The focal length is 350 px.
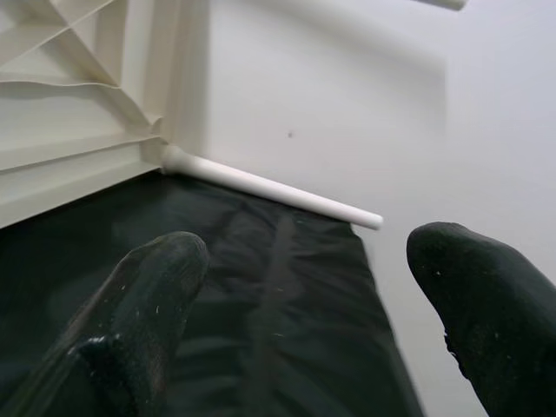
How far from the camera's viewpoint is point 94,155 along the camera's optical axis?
1.311 feet

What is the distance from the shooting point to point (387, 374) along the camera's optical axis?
233 millimetres

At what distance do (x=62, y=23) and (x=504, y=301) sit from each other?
37.9 cm

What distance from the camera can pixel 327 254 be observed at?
1.407 feet

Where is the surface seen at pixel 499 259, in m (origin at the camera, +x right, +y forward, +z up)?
(0.044, 0.070, -0.011)

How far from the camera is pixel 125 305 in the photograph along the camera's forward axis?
0.203 feet

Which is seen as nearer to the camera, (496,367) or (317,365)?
(496,367)

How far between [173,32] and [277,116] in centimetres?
19.8

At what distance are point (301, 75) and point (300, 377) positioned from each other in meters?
0.467

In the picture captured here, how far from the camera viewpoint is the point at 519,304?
62 mm

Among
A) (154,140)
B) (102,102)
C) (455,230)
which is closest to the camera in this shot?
(455,230)

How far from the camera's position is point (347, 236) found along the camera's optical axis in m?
0.503

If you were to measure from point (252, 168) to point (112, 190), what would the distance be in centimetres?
23.5

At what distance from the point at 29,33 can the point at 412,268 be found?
1.100ft

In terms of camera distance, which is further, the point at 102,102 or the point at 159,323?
the point at 102,102

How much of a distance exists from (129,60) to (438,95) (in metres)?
0.447

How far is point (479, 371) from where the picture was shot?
0.231ft

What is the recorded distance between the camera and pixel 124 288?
0.065m

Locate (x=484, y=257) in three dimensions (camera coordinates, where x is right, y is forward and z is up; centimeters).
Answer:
(4.3, 7.2, -1.1)

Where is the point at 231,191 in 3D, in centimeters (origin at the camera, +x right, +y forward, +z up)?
(-7.4, 56.9, 1.9)

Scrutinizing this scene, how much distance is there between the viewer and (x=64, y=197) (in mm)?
371

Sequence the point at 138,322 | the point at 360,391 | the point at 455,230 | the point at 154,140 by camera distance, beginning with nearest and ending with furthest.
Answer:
the point at 138,322 → the point at 455,230 → the point at 360,391 → the point at 154,140

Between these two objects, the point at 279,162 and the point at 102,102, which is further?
the point at 279,162
